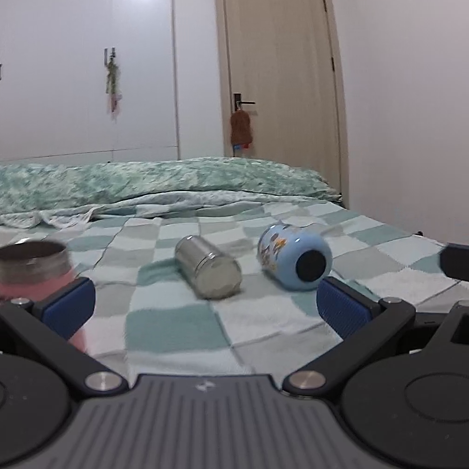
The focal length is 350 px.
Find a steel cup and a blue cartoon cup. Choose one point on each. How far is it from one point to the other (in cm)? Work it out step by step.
Steel cup: pixel (208, 272), depth ≈ 44.4 cm
Blue cartoon cup: pixel (294, 263), depth ≈ 43.3 cm
Difference in the image plane ≈ 11.1 cm
Depth difference = 44.4 − 43.3 = 1.1 cm
Straight-line distance = √(difference in the image plane² + depth difference²) = √(11.1² + 1.1²) = 11.2 cm
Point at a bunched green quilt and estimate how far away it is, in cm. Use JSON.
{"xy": [115, 186], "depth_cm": 108.4}
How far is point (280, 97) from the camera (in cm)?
231.5
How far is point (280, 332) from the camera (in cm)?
32.6
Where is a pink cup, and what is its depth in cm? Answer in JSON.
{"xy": [31, 270], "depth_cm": 24.6}
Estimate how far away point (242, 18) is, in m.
2.23
